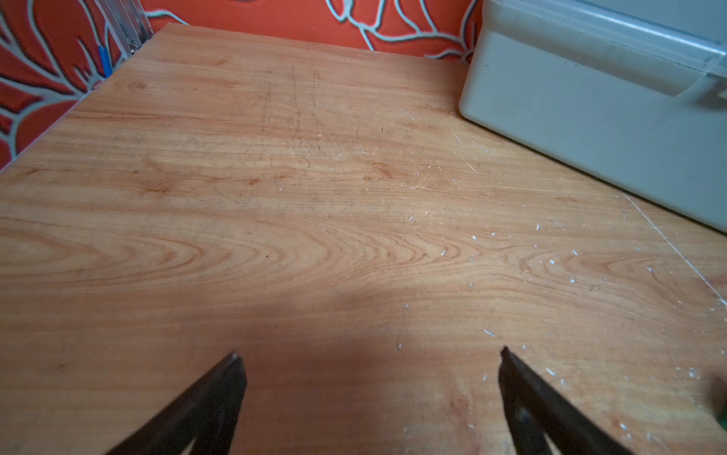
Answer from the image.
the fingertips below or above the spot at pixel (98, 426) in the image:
Above.
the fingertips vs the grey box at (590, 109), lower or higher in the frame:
Lower.
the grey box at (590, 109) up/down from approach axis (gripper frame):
7 cm up.
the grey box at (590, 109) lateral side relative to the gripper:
Right.
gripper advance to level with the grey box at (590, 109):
20 cm.
